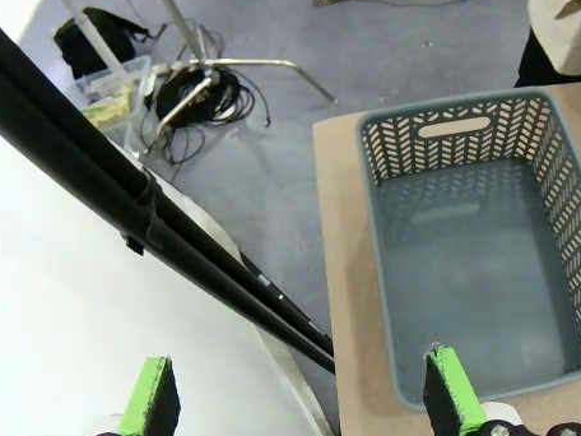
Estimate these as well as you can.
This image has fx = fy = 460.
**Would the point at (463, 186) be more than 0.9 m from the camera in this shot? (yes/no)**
no

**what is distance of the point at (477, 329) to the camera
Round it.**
approx. 47 cm

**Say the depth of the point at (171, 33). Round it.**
approx. 228 cm

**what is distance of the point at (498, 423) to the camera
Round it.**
approx. 9 cm

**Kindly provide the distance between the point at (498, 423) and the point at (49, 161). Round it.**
approx. 26 cm

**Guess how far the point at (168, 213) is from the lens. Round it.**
approx. 39 cm

